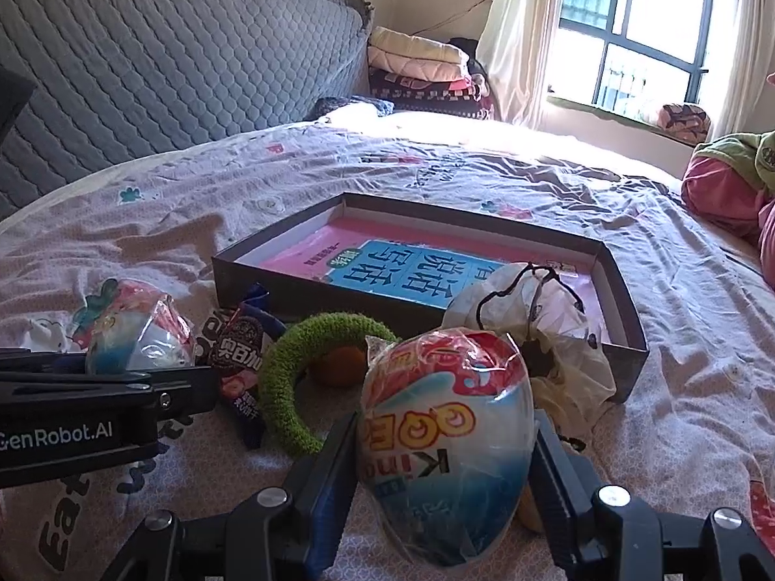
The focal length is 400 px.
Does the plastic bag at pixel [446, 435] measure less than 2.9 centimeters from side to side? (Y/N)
N
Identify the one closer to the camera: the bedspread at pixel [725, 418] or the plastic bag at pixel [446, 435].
the plastic bag
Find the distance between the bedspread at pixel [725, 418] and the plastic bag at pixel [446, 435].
24.7 centimeters
